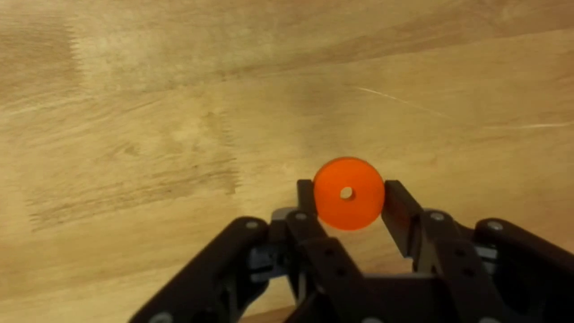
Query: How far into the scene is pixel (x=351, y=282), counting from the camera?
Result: About 8.4 cm
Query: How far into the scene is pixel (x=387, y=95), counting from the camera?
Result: About 23.9 cm
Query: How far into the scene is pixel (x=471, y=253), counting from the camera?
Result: About 9.7 cm
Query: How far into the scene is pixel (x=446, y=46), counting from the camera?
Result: About 24.1 cm
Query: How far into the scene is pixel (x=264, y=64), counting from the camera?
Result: About 22.2 cm
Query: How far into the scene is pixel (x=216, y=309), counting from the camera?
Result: About 8.3 cm
